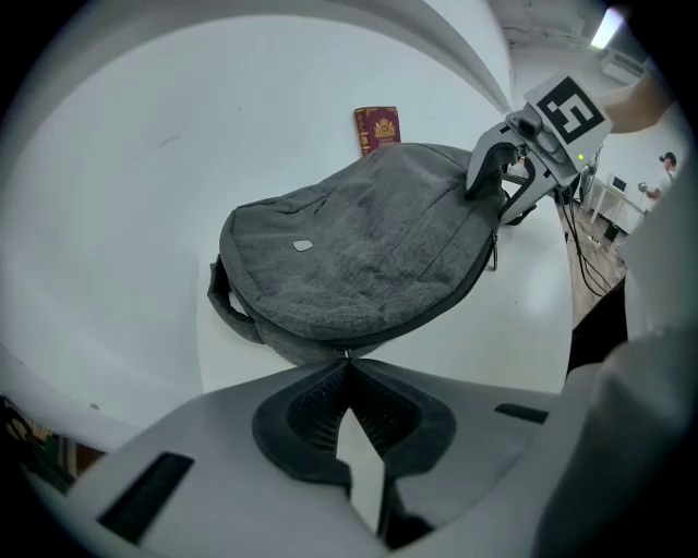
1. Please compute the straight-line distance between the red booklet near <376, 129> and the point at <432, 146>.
34.5 cm
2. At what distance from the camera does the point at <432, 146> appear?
22.4 cm
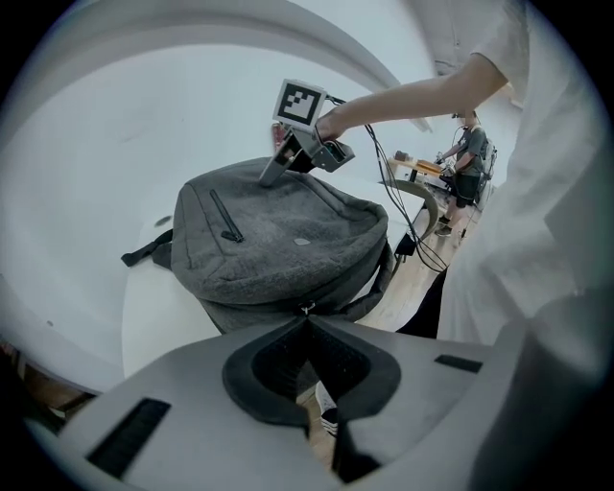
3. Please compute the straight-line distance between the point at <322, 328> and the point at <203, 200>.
27.9 cm
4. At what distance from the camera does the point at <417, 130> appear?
162.8 cm
